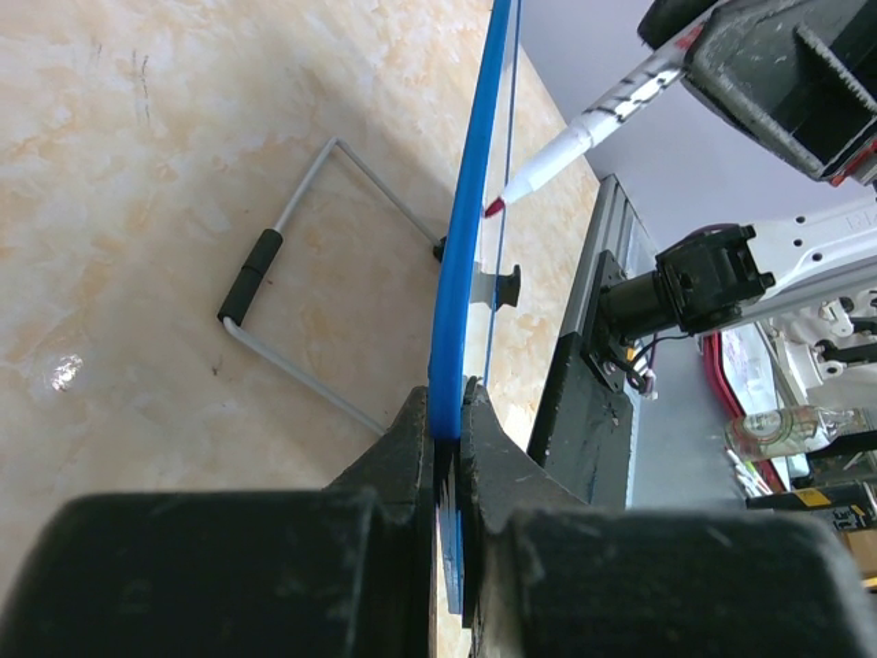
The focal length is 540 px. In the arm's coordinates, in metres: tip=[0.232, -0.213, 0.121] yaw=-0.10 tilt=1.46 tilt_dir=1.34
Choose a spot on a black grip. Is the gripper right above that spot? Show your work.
Black grip: at (266, 247)
Going straight down, the gripper lands at: (245, 473)
Offset right in the picture ≈ -0.015 m, after correcting for the viewing angle (in raw pixels, the point is right of the landing spot)
Offset up in the picture ≈ 0.105 m
Picture right, in the arm's axes = (cos(yaw), sin(yaw)) = (cos(-0.10), sin(-0.10)) = (0.995, -0.100)
Picture up, in the arm's axes = (-sin(yaw), cos(yaw)) = (0.100, 0.995)
Move = offset right · picture right + offset up · picture up = -0.015 · (0.995, -0.100) + 0.105 · (0.100, 0.995) = (-0.004, 0.106) m
Target = tip + move = (0.232, -0.213) + (-0.004, 0.106) = (0.228, -0.107) m
Length of the move = √((-0.004)² + 0.106²) = 0.106 m
Lined up (within 0.02 m)? 0.106 ≥ 0.02, so no
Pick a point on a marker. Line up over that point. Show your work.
Marker: at (662, 69)
Going straight down, the gripper lands at: (245, 473)
Offset right in the picture ≈ 0.003 m
Offset up in the picture ≈ 0.075 m
Picture right, in the arm's axes = (cos(yaw), sin(yaw)) = (cos(-0.10), sin(-0.10)) = (0.995, -0.100)
Picture up, in the arm's axes = (-sin(yaw), cos(yaw)) = (0.100, 0.995)
Move = offset right · picture right + offset up · picture up = 0.003 · (0.995, -0.100) + 0.075 · (0.100, 0.995) = (0.010, 0.074) m
Target = tip + move = (0.232, -0.213) + (0.010, 0.074) = (0.242, -0.139) m
Length of the move = √(0.010² + 0.074²) = 0.075 m
Lined up before moving (within 0.02 m)? 0.075 ≥ 0.02, so no
